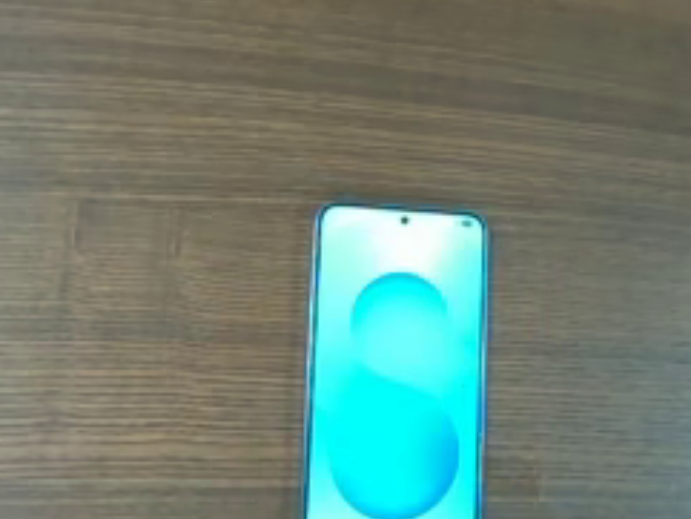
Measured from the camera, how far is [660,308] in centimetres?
40.1

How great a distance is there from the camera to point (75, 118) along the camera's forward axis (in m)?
0.351

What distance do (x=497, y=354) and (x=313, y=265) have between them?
0.084 m

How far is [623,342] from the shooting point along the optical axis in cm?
39.5

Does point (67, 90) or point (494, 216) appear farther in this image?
point (494, 216)

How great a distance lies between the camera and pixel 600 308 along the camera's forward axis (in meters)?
0.394

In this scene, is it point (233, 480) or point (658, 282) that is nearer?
point (233, 480)

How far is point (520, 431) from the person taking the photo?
381 millimetres

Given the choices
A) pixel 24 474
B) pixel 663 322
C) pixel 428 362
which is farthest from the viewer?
pixel 663 322

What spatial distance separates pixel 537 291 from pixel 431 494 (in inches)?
3.71

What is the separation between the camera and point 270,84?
0.369m

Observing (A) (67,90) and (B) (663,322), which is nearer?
(A) (67,90)

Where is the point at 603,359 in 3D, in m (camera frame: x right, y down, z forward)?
(0.110, 0.043, 0.392)

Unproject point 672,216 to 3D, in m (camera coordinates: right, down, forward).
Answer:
(0.146, -0.019, 0.406)

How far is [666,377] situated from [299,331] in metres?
0.162

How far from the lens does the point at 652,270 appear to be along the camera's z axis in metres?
0.401

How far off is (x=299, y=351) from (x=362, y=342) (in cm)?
2.5

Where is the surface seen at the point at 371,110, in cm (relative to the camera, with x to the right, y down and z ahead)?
(1.1, -6.1, 37.8)

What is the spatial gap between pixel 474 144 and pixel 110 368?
17.0cm

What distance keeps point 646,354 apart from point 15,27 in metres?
0.287

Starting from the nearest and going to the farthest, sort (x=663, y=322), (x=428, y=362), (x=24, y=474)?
(x=24, y=474)
(x=428, y=362)
(x=663, y=322)

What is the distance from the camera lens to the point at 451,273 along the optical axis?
37.0cm

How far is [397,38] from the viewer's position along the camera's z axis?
1.256 feet
